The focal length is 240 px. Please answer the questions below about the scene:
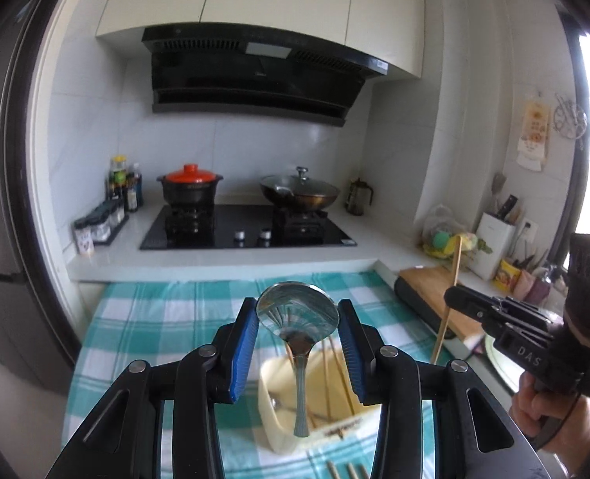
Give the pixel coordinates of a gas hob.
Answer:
(248, 227)

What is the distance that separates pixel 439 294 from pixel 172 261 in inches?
30.37

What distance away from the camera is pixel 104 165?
28.83 inches

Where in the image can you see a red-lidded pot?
[190, 182]

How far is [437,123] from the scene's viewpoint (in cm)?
74.6

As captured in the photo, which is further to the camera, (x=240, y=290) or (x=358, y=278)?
(x=358, y=278)

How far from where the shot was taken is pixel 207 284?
634 millimetres

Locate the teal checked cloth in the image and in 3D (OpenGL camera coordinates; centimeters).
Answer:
[150, 321], at (-34.0, -19.1, -47.0)

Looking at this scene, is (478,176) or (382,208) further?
(382,208)

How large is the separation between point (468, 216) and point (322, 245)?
63.1 centimetres

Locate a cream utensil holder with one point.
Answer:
[277, 411]

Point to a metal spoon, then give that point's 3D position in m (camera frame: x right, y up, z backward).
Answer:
(299, 317), at (0.002, -0.040, -0.119)

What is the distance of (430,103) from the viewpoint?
0.75m

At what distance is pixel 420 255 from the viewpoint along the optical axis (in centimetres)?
86.4

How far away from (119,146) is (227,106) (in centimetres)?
55.2

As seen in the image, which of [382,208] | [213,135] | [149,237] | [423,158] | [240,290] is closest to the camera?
[240,290]

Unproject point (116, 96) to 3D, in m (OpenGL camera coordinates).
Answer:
(-0.778, 0.628, -0.698)

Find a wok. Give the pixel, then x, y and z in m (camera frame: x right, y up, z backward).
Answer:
(301, 190), at (0.021, 0.172, -0.842)

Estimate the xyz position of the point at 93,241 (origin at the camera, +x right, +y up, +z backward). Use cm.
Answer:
(-65.9, -0.4, -58.6)

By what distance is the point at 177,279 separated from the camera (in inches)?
24.23

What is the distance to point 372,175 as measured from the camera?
116.7cm

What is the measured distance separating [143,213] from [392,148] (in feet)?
3.79

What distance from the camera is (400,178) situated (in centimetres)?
97.8
